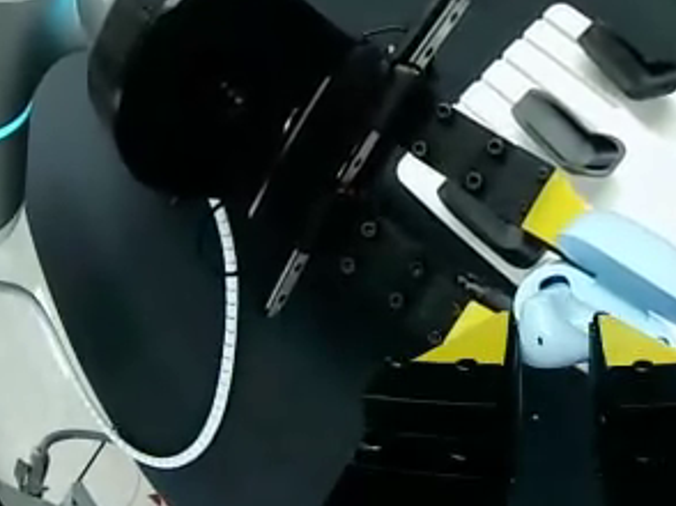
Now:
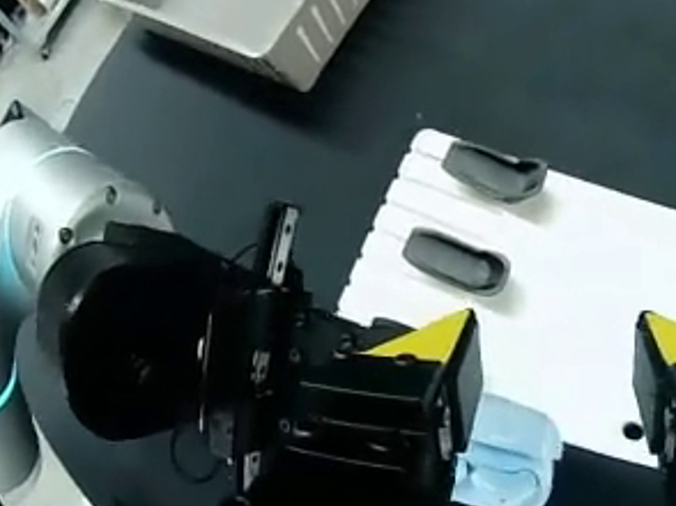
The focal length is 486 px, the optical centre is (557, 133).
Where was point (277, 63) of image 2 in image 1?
out of view
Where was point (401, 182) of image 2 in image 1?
[523, 45]
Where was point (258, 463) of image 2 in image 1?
[298, 277]
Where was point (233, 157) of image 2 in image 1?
out of view
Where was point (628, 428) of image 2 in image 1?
hidden
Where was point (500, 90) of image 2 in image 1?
out of view
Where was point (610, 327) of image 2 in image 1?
out of view
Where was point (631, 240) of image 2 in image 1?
out of view
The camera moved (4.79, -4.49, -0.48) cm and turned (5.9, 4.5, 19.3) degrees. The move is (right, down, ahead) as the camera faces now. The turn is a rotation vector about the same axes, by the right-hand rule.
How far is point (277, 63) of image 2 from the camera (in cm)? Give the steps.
In image 1: out of view, so can't triangulate
Depth by eye ≈ 30.8 cm
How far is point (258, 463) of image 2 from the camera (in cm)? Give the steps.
In image 1: (298, 277)
Lens distortion: too large to triangulate
Depth by eye ≈ 14.2 cm
